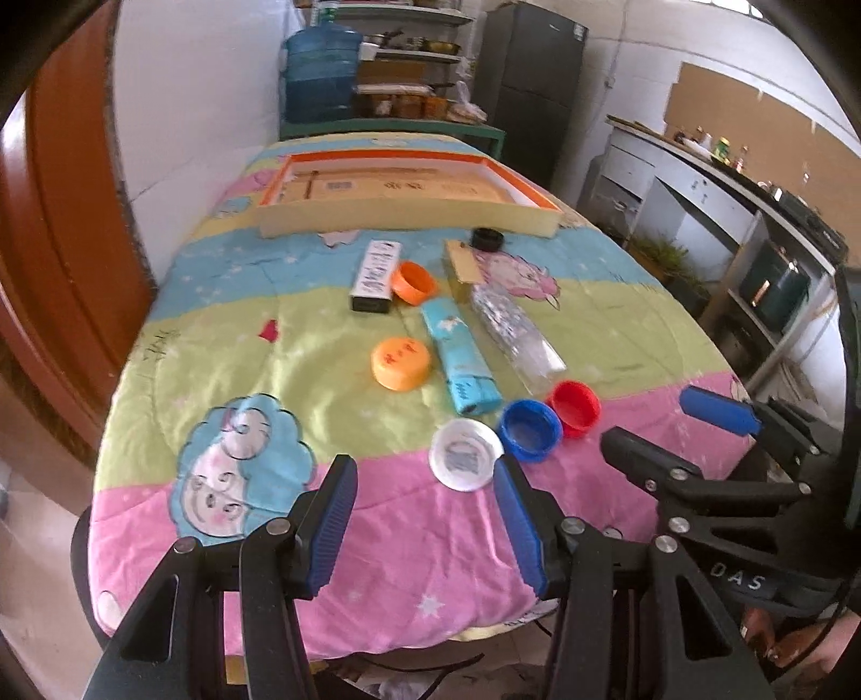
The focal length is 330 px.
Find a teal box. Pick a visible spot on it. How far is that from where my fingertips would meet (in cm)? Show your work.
Where the fingertips would meet: pixel (426, 462), depth ≈ 13.1 cm
Teal box: pixel (460, 358), depth ≈ 17.2 cm
Forward = object depth − fingertip depth = 17.2 − 13.1 = 4.1 cm
Right of the fingertips ≈ 1.8 cm
Down from the fingertips ≈ -4.4 cm
Total distance = √(forward² + right² + down²) = √(4.1² + 1.8² + (-4.4)²) = 6.3 cm
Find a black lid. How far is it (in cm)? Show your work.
Position in the image: (487, 238)
Opposite edges: (470, 236), (504, 244)
Size in the image = √((504 − 470)² + (244 − 236)²) = 35 px
Real size ≈ 3.0 cm
Depth = focal length × real size / size in the image = 330 × 3.0 / 35 = 28.3 cm
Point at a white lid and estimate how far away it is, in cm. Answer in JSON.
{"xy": [466, 455], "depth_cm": 14.7}
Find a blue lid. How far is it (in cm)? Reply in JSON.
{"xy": [530, 429], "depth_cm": 15.7}
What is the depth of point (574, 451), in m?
0.153
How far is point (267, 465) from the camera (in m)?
0.131
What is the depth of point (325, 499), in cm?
9.0
